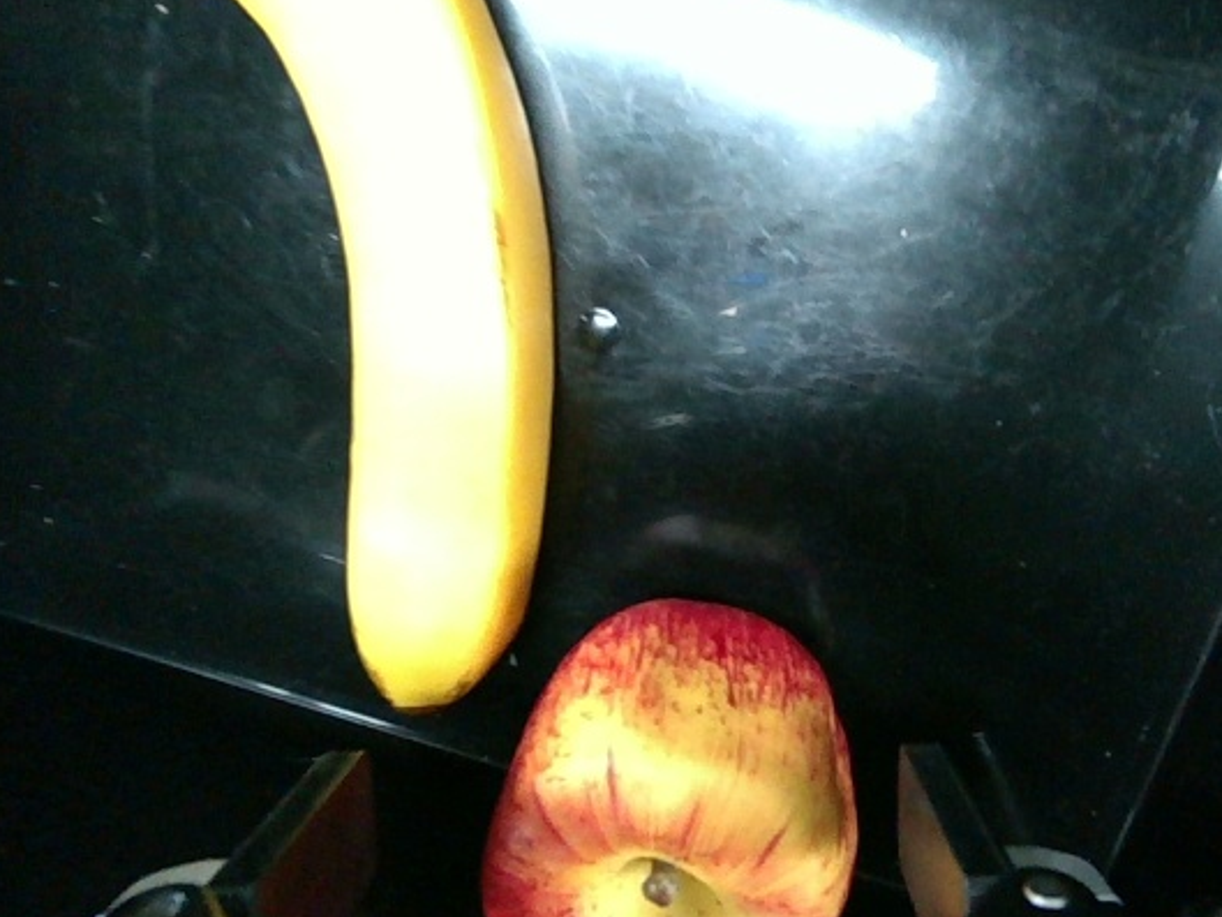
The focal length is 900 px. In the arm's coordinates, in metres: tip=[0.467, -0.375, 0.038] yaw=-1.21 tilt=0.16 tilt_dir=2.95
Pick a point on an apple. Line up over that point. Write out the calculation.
Apple: at (673, 825)
Where the gripper would land: (641, 768)
Error right in the image ≈ 0.009 m
Error up in the image ≈ 0.003 m
Image right, in the arm's axes = (cos(yaw), sin(yaw)) = (cos(-1.21), sin(-1.21)) = (0.353, -0.936)
Image up, in the arm's axes = (-sin(yaw), cos(yaw)) = (0.936, 0.353)
Move = error right · image right + error up · image up = 0.009 · (0.353, -0.936) + 0.003 · (0.936, 0.353) = (0.006, -0.007) m
New position = tip + move = (0.467, -0.375) + (0.006, -0.007) = (0.473, -0.382) m
Distance to move = √(0.006² + (-0.007)²) = 0.009 m
Lined up to begin with (within 0.02 m)? 0.009 < 0.02, so yes
